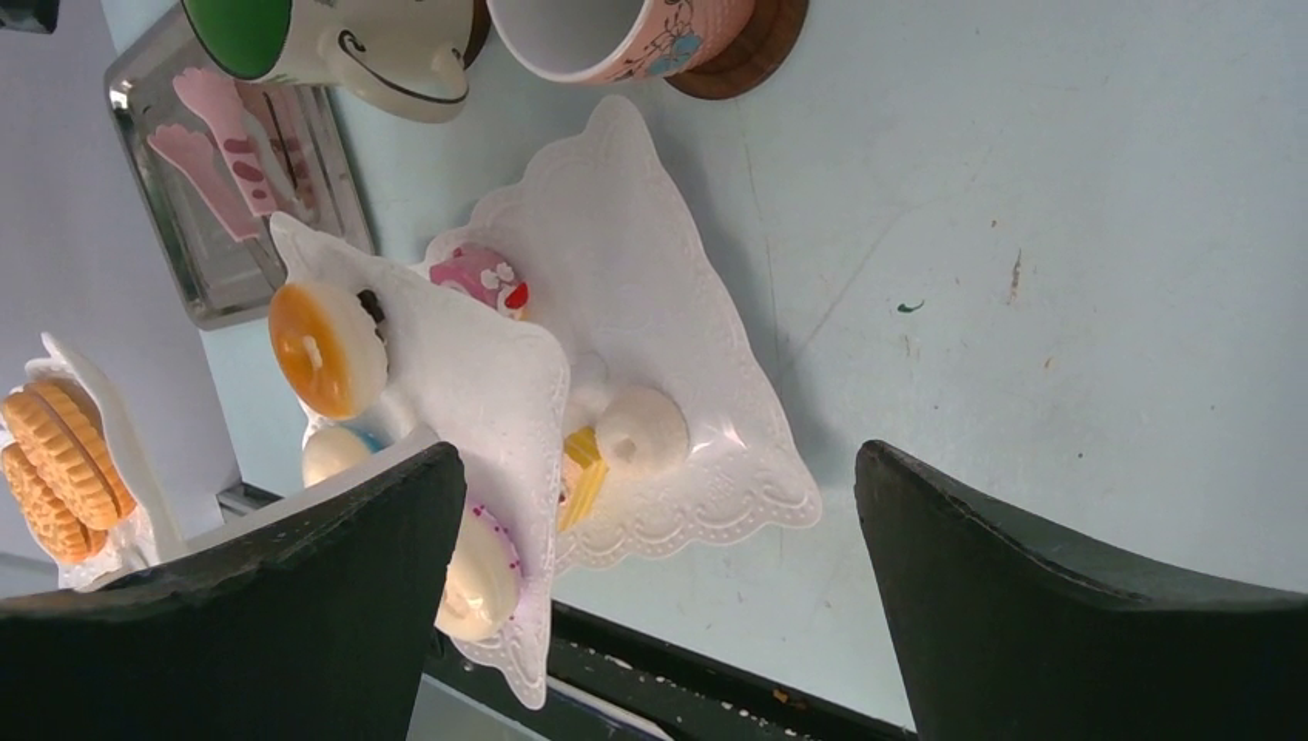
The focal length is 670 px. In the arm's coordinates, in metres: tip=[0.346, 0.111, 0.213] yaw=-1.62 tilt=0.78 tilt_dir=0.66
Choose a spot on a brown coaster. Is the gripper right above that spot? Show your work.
Brown coaster: at (733, 73)
Where the gripper would land: (898, 289)
Offset right in the picture ≈ -0.082 m
Offset up in the picture ≈ 0.098 m
Picture right, in the arm's axes = (cos(yaw), sin(yaw)) = (cos(-1.62), sin(-1.62)) = (-0.049, -0.999)
Picture up, in the arm's axes = (-sin(yaw), cos(yaw)) = (0.999, -0.049)
Move = offset right × picture right + offset up × picture up = -0.082 × (-0.049, -0.999) + 0.098 × (0.999, -0.049) = (0.102, 0.077) m
Target = tip + move = (0.346, 0.111) + (0.102, 0.077) = (0.448, 0.188) m
Distance to move = √(0.102² + 0.077²) = 0.128 m
Lined up (within 0.02 m)? 0.128 ≥ 0.02, so no
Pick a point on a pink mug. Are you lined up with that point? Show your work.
Pink mug: at (593, 42)
Where the gripper would land: (898, 289)
Offset right in the picture ≈ -0.112 m
Offset up in the picture ≈ 0.107 m
Picture right, in the arm's axes = (cos(yaw), sin(yaw)) = (cos(-1.62), sin(-1.62)) = (-0.049, -0.999)
Picture up, in the arm's axes = (-sin(yaw), cos(yaw)) = (0.999, -0.049)
Move = offset right × picture right + offset up × picture up = -0.112 × (-0.049, -0.999) + 0.107 × (0.999, -0.049) = (0.112, 0.107) m
Target = tip + move = (0.346, 0.111) + (0.112, 0.107) = (0.458, 0.218) m
Distance to move = √(0.112² + 0.107²) = 0.155 m
Lined up (within 0.02 m)? 0.155 ≥ 0.02, so no
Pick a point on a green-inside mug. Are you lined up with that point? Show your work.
Green-inside mug: at (378, 47)
Where the gripper would land: (898, 289)
Offset right in the picture ≈ -0.244 m
Offset up in the picture ≈ 0.116 m
Picture right, in the arm's axes = (cos(yaw), sin(yaw)) = (cos(-1.62), sin(-1.62)) = (-0.049, -0.999)
Picture up, in the arm's axes = (-sin(yaw), cos(yaw)) = (0.999, -0.049)
Move = offset right × picture right + offset up × picture up = -0.244 × (-0.049, -0.999) + 0.116 × (0.999, -0.049) = (0.128, 0.238) m
Target = tip + move = (0.346, 0.111) + (0.128, 0.238) = (0.474, 0.349) m
Distance to move = √(0.128² + 0.238²) = 0.270 m
Lined up (within 0.02 m)? 0.270 ≥ 0.02, so no
